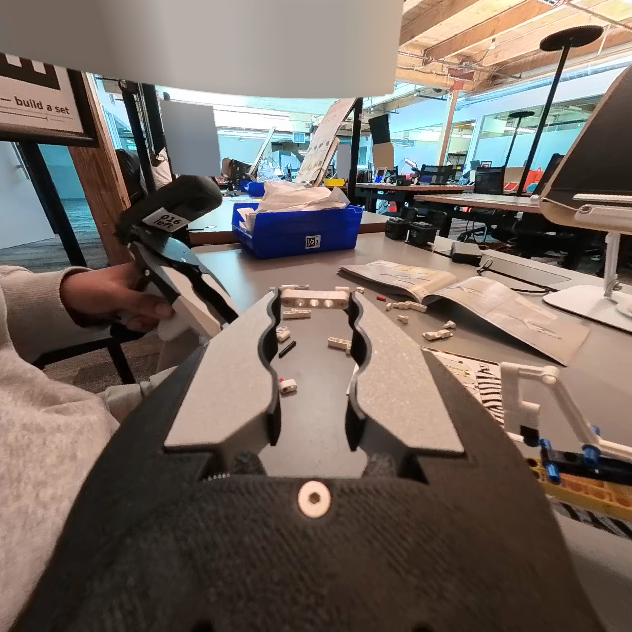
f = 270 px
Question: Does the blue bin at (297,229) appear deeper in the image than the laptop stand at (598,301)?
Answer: Yes

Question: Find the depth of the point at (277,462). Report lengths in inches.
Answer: Approx. 7.3 in

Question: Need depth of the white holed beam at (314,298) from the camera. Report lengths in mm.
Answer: Approx. 150 mm

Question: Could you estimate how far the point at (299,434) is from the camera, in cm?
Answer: Approx. 20.7 cm

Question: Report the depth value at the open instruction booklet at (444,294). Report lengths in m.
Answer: Approx. 0.377 m

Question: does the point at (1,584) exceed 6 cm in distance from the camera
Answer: Yes

